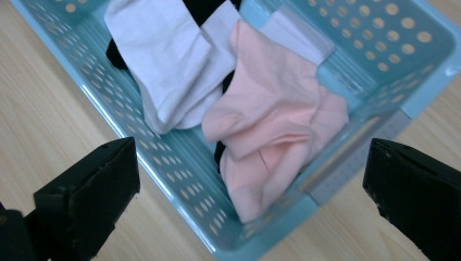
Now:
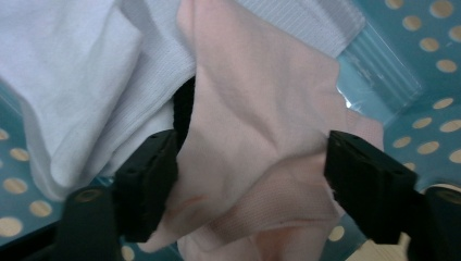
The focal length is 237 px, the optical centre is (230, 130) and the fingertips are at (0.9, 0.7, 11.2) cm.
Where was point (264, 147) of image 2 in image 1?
[270, 95]
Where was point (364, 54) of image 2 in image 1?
[337, 65]
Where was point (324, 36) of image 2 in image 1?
[310, 53]
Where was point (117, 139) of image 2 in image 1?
[190, 105]
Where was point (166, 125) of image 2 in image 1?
[217, 99]
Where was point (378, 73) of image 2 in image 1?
[347, 75]
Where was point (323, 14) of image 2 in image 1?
[308, 41]
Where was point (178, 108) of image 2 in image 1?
[224, 87]
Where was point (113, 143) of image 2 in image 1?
[187, 106]
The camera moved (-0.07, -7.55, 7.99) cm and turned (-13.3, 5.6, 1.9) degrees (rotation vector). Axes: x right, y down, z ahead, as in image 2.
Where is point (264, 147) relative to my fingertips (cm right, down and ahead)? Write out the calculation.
Same point in image 1: (270, 95)
Lens distortion: small
With the camera's turn undone = (270, 95) rotated by (13.3, -5.6, -1.9) degrees = (246, 35)
Shift in y = 35 - 147 = -112 px
Pixels from centre = 35 - 130 = -95 px
Depth = (focal length · move down - pixels from centre · move ahead) / shift = (237 · (-7.55) - (-95) · 7.99) / (-112) = (-1789.35 - (-759.05)) / (-112) = -1030.3 / (-112) = 9.2 cm
Right of the camera = (x - centre x) · depth / focal length = (264 - 230) · 9.2 / 237 = 1.3 cm
Down from the camera = (y - centre y) · depth / focal length = (147 - 130) · 9.2 / 237 = 0.7 cm
From the fingertips = (right, down, depth) - fingertips = (1.3, 0.7, 9.2) - (0.9, 0.7, 11.2) = (0.4, 0.0, -2.0) cm
Would the fingertips close on that exact spot? yes
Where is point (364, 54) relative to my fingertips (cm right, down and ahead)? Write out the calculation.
Same point in image 1: (337, 65)
Lens distortion: small
With the camera's turn undone = (337, 65) rotated by (13.3, -5.6, -1.9) degrees = (316, 1)
Shift in y = 1 - 54 = -53 px
Pixels from centre = 1 - 130 = -129 px
Depth = (focal length · move down - pixels from centre · move ahead) / shift = (237 · (-7.55) - (-129) · 7.99) / (-53) = (-1789.35 - (-1030.71)) / (-53) = -758.64 / (-53) = 14.3 cm
Right of the camera = (x - centre x) · depth / focal length = (364 - 230) · 14.3 / 237 = 8.1 cm
Down from the camera = (y - centre y) · depth / focal length = (54 - 130) · 14.3 / 237 = -4.6 cm
From the fingertips = (right, down, depth) - fingertips = (8.1, -4.6, 14.3) - (0.9, 0.7, 11.2) = (7.2, -5.3, 3.1) cm
Would the fingertips close on that exact spot? no
